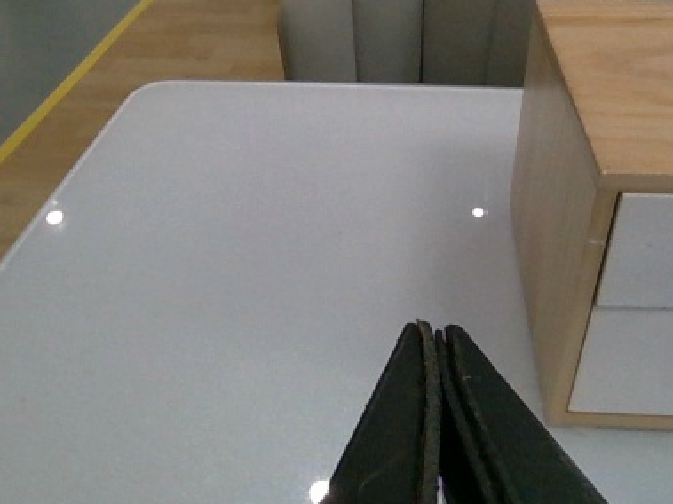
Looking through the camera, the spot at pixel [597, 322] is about 41.5 cm away.
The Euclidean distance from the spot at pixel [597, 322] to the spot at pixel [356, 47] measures 78.4 cm.
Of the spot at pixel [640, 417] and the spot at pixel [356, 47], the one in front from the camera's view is the spot at pixel [640, 417].
